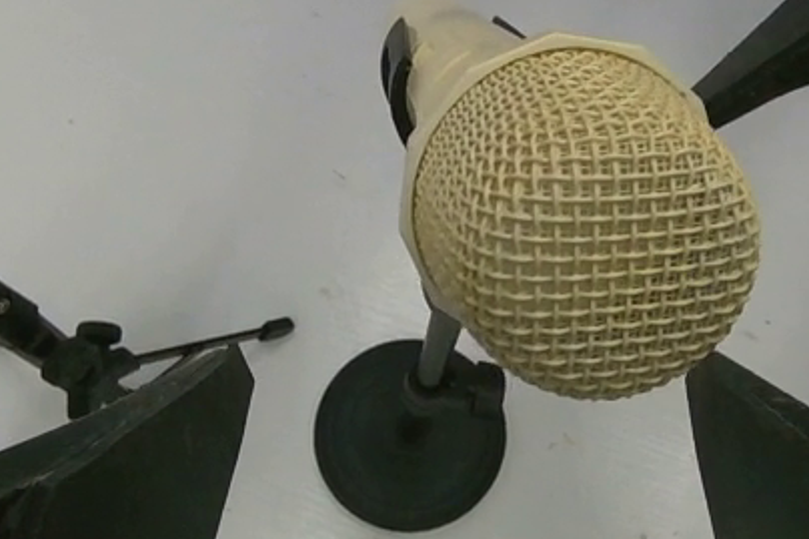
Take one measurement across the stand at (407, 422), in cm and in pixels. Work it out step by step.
True span ≈ 11.5 cm
Endpoints: (350, 360), (478, 499)
Apparent span = √((478 - 350)² + (499 - 360)²) = 189 px
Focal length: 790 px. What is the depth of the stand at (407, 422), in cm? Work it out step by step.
Distance = focal length × true span / apparent span = 790 × 11.5 / 189 = 48.1 cm
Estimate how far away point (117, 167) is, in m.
0.520
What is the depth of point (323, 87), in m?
0.564
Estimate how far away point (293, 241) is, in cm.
51.7
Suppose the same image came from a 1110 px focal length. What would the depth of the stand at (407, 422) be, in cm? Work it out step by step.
Distance = focal length × true span / apparent span = 1110 × 11.5 / 189 = 67.5 cm
